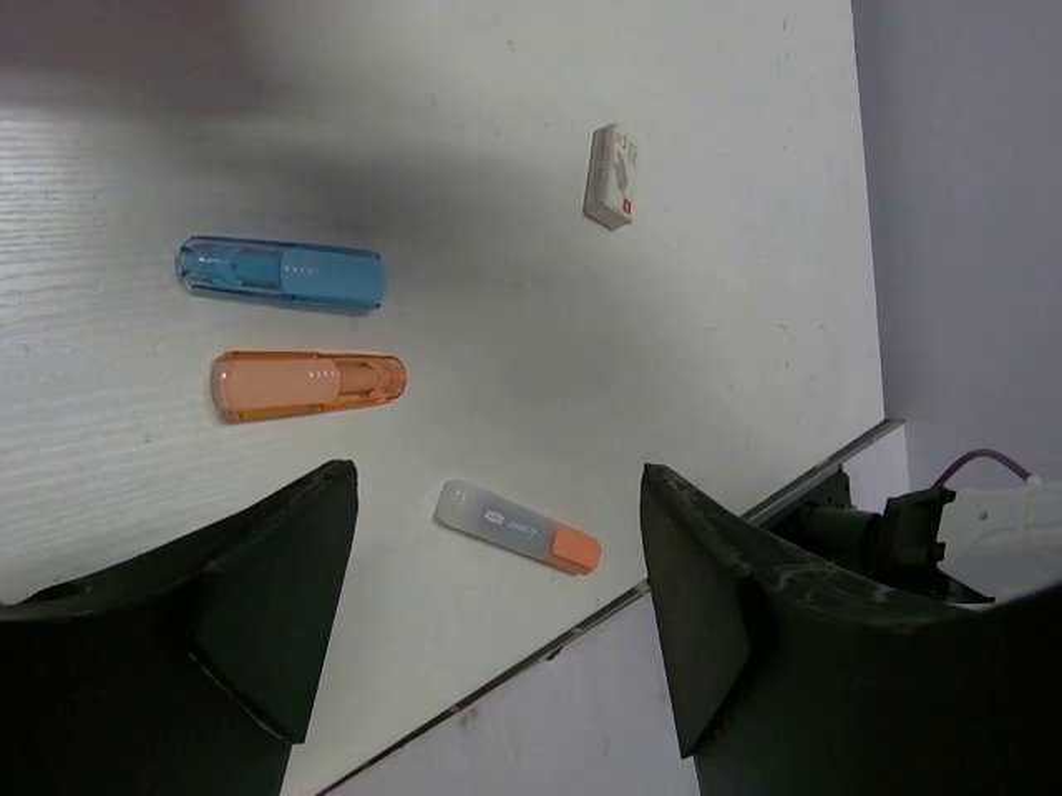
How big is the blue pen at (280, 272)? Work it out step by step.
True span ≈ 8.5 cm
Endpoints: (176, 259), (385, 285)
Span in pixels = √((385 - 176)² + (285 - 259)²) = 211 px
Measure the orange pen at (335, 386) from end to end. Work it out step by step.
True span ≈ 8.5 cm
Endpoints: (211, 386), (405, 386)
Span in pixels = 405 - 211 = 194 px
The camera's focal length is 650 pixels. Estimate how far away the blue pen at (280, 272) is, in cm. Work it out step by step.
Depth = focal length · true span / span in pixels = 650 · 8.5 / 211 = 26.2 cm
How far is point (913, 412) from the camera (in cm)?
77.4
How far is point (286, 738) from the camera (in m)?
0.11
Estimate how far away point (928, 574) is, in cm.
47.5
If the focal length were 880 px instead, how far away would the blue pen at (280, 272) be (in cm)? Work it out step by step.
Depth = focal length · true span / span in pixels = 880 · 8.5 / 211 = 35.5 cm
